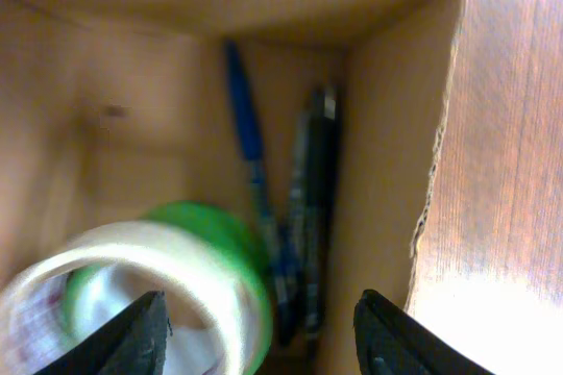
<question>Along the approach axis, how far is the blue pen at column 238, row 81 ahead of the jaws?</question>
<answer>Estimated 10.5 cm.</answer>
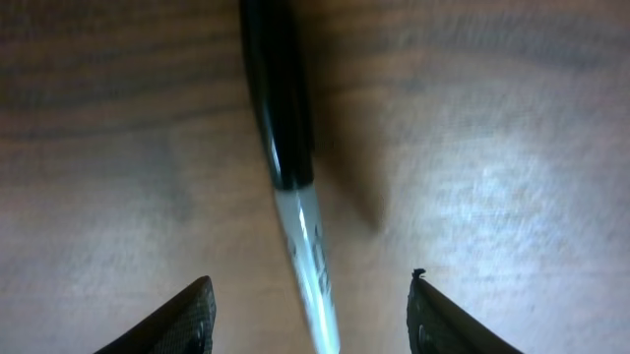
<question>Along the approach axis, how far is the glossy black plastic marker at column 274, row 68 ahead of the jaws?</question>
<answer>Estimated 1.4 cm.</answer>
